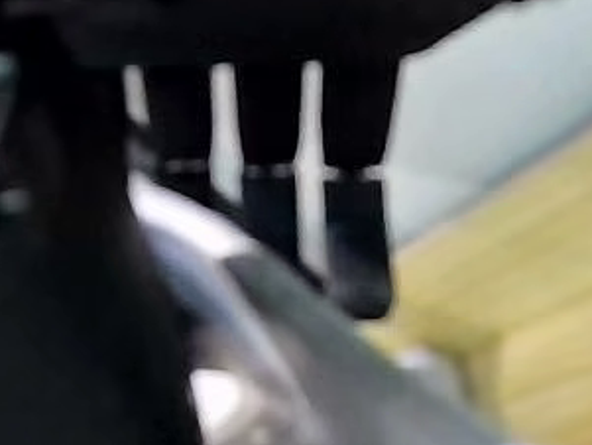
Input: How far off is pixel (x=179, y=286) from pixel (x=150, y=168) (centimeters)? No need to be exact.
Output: 5 cm
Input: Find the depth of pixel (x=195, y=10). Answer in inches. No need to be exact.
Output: 2 in
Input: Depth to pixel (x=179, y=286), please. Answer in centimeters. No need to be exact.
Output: 10 cm
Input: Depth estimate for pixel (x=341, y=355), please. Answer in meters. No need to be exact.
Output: 0.09 m
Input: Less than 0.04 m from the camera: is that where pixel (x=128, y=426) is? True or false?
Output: False
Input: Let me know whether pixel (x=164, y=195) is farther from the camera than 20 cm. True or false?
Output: False
